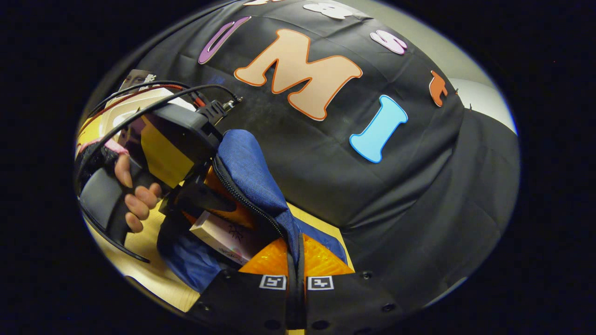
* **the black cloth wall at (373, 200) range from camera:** 56.8 cm
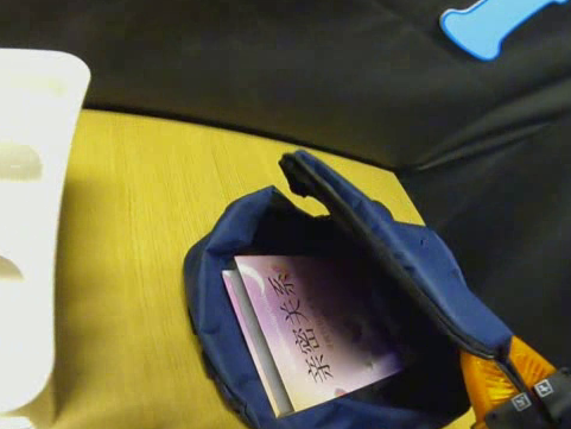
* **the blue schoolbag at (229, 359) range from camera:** 30.9 cm
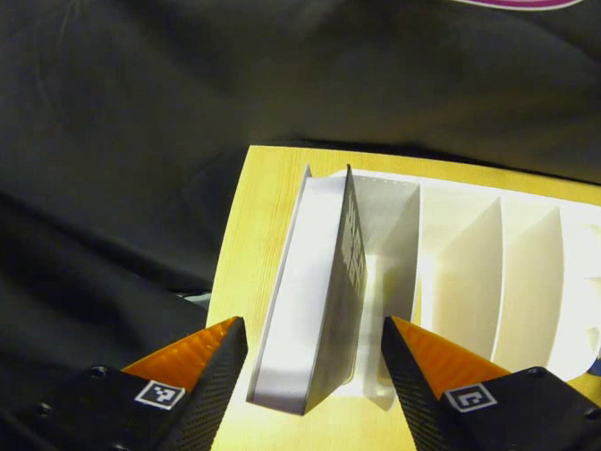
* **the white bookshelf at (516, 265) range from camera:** 25.5 cm
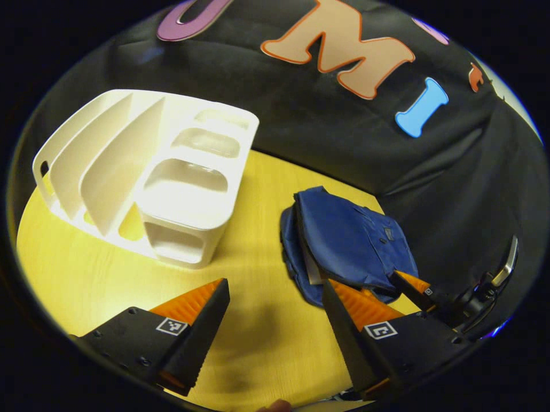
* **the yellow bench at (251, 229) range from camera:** 35.2 cm
